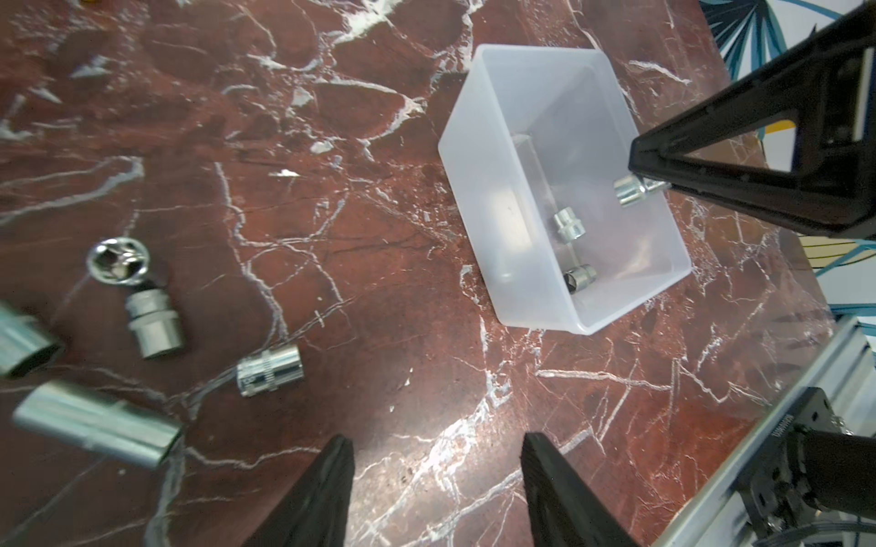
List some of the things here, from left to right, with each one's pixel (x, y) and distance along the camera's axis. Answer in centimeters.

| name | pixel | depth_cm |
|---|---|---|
| long silver metal socket | [75, 414] | 11.2 |
| long silver metal socket | [124, 261] | 12.1 |
| long silver metal socket | [156, 327] | 12.7 |
| long silver metal socket | [269, 369] | 13.7 |
| translucent plastic bin | [534, 143] | 25.8 |
| long silver metal socket | [633, 188] | 16.4 |

